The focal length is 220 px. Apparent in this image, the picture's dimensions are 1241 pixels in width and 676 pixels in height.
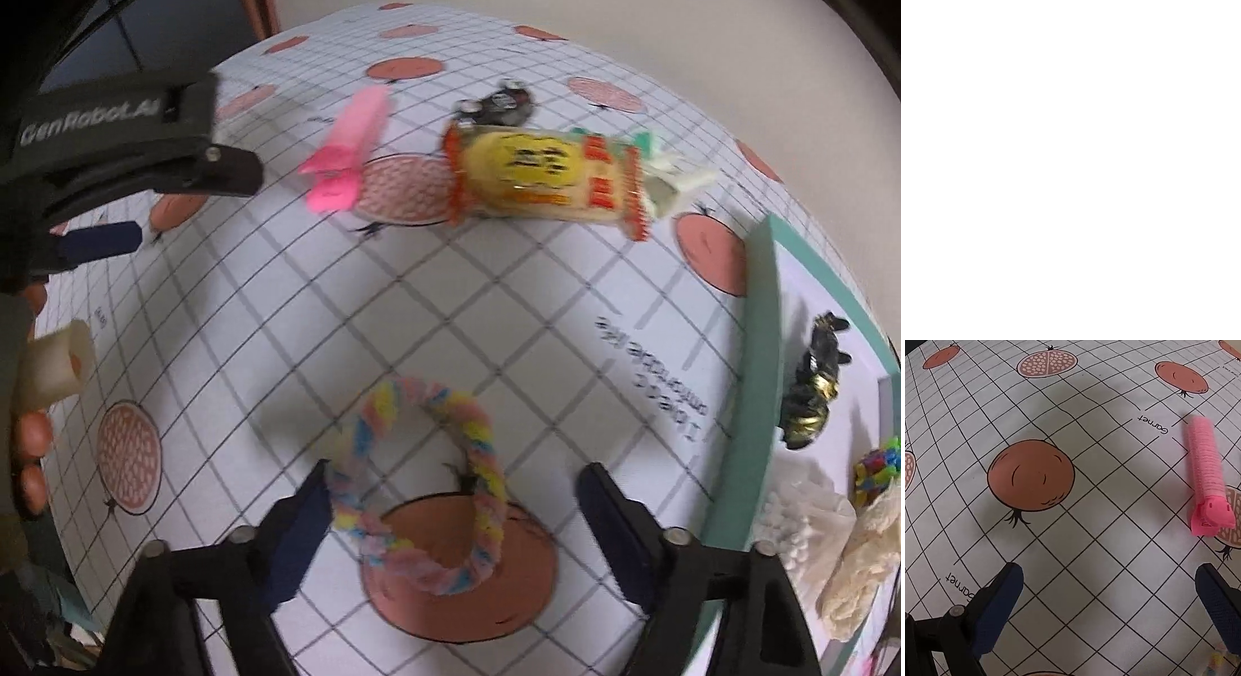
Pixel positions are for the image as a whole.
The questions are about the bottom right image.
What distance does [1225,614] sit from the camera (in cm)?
6.6

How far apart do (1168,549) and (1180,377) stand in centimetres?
20.9

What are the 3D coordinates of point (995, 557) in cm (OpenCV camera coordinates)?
(-5.8, 3.5, 15.1)

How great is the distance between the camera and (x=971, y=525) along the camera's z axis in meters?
0.159

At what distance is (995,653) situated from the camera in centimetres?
12.9

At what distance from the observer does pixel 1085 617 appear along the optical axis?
13.7 centimetres

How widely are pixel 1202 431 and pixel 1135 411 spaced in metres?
0.067

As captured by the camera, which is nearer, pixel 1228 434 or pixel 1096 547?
pixel 1096 547

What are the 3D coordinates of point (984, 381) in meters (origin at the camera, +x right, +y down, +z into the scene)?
(-0.109, -0.144, 0.210)

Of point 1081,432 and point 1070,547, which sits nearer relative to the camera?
point 1070,547

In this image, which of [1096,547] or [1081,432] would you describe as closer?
[1096,547]

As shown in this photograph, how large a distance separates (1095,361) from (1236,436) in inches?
7.26

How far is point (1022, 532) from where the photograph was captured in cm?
15.6

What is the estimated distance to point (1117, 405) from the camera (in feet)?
0.627

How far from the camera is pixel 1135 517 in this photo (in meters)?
0.158

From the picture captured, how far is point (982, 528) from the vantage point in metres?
0.158

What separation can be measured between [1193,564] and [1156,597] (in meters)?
0.039
